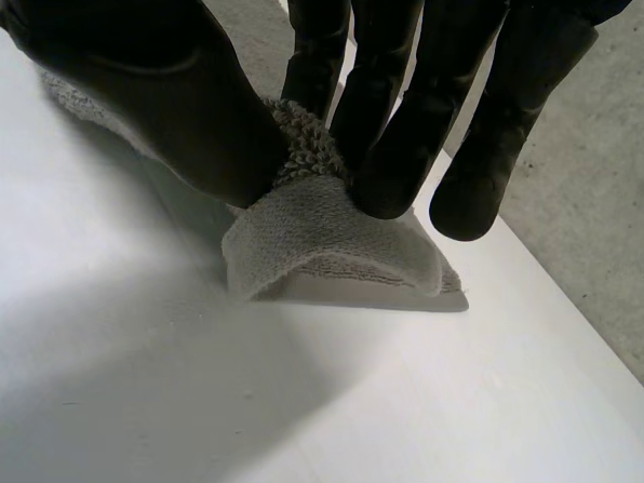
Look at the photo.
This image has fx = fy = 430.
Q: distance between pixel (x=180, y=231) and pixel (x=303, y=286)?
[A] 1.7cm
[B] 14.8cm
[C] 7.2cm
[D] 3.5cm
[C] 7.2cm
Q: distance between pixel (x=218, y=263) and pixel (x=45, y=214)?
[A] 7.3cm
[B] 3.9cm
[A] 7.3cm
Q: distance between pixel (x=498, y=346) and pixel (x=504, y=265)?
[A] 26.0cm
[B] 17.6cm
[B] 17.6cm
